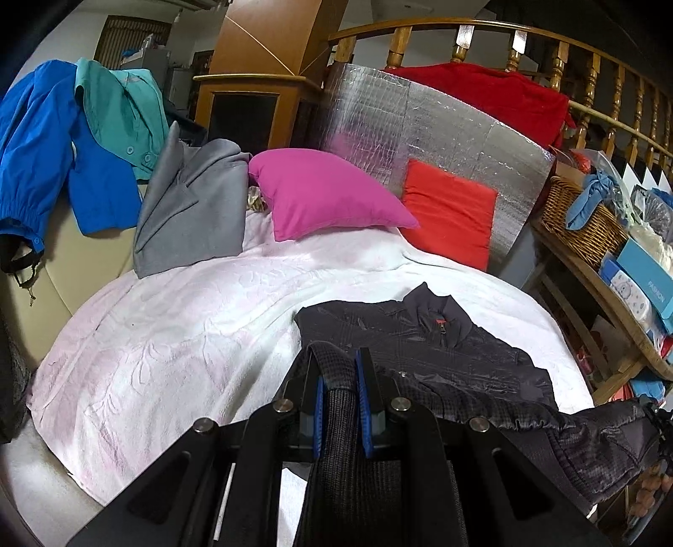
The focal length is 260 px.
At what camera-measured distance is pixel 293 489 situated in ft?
0.657

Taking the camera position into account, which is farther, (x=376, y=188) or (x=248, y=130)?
(x=248, y=130)

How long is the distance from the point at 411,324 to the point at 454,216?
577 mm

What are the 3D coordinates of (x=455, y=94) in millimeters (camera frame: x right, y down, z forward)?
(438, -714, 676)

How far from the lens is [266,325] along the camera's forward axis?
14.54 inches

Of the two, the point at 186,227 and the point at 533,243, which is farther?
the point at 533,243

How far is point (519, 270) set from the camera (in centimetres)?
102.8

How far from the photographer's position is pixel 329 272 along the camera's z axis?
21.38 inches

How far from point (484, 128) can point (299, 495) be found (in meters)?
1.135

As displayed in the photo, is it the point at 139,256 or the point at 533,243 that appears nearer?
the point at 139,256

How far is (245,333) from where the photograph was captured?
0.350 m

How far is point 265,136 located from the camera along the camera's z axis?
717 millimetres

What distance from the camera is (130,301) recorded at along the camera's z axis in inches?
13.24

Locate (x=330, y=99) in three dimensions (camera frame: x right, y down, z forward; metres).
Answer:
(-0.022, -0.696, 0.766)

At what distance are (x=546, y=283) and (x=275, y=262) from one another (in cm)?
118.0

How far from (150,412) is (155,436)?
0.109 feet

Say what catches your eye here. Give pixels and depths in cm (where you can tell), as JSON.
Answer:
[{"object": "orange cushion", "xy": [450, 214], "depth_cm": 82.0}, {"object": "silver foil panel", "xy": [420, 122], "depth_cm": 77.2}, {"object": "wicker basket", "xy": [594, 239]}, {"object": "dark grey checked jacket", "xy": [454, 361]}, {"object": "pale pink-white bedspread", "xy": [176, 336], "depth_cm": 31.7}, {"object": "magenta pillow", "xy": [324, 194], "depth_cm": 48.3}]

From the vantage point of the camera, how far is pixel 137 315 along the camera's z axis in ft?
1.051
